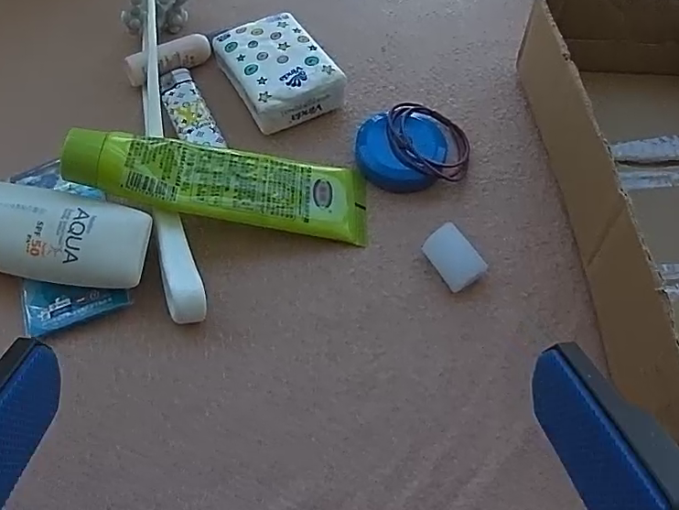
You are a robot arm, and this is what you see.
From the middle of the image, which direction, right or left, should a sideways sweep go so that it reaches the border having never met the green tube?
[a] left [b] right
b
Is it true that the green tube is anywhere but the left half of the image?
[a] yes [b] no
b
